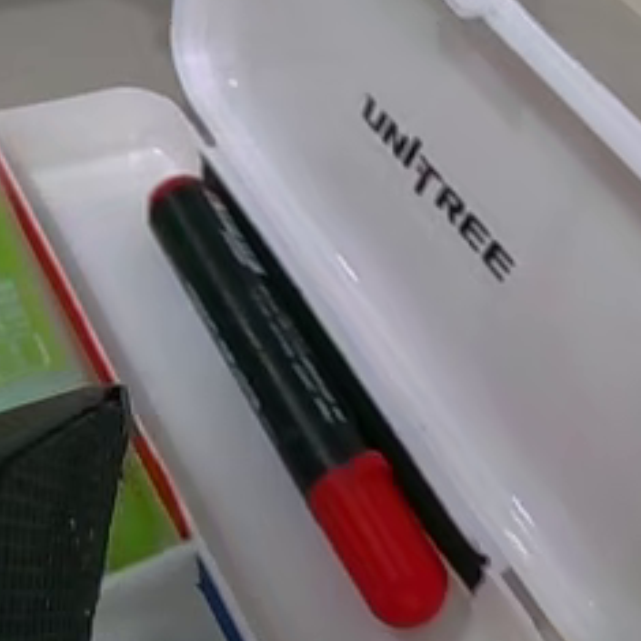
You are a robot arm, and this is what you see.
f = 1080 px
depth at the red marker @ 391,560 (inches) ... 8
